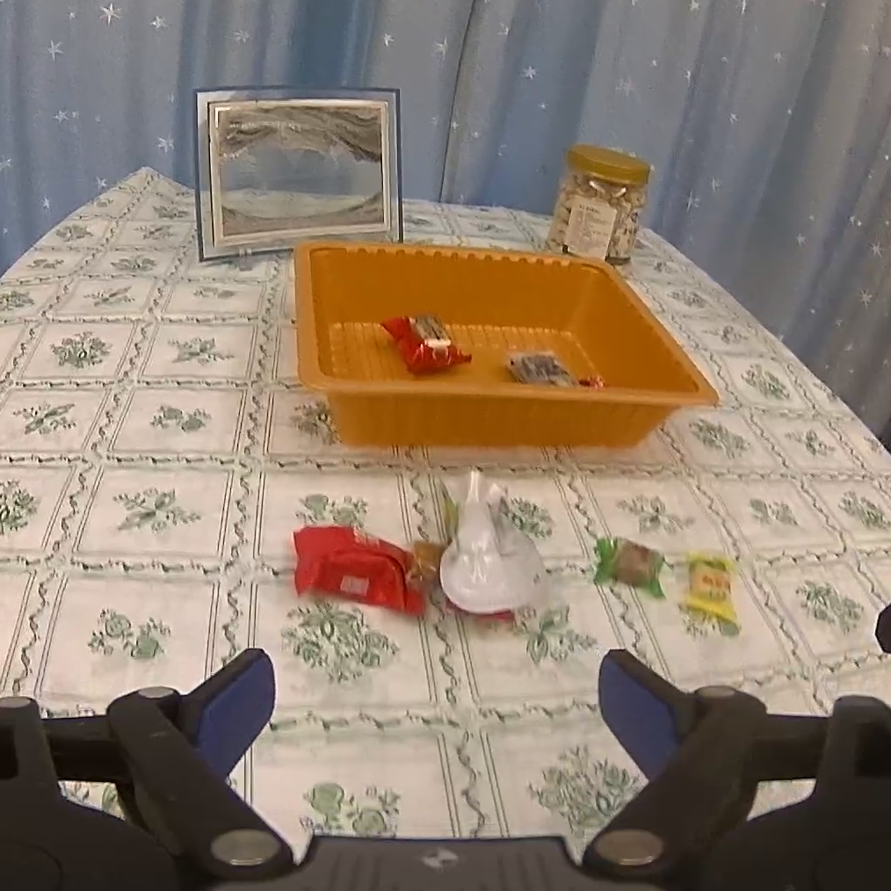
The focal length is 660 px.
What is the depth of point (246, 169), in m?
0.546
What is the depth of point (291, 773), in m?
0.245
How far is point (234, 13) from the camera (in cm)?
64.1
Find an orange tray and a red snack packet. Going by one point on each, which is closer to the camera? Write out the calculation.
Orange tray: at (501, 303), depth ~ 53.4 cm
Red snack packet: at (340, 561), depth ~ 30.2 cm
Comparison: 30.2 < 53.4
Closer: red snack packet
